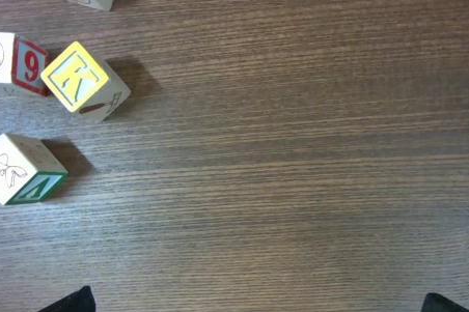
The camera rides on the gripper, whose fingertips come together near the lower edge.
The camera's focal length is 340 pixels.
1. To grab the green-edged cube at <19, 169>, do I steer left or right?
Left.
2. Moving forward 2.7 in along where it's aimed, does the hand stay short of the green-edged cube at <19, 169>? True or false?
True.
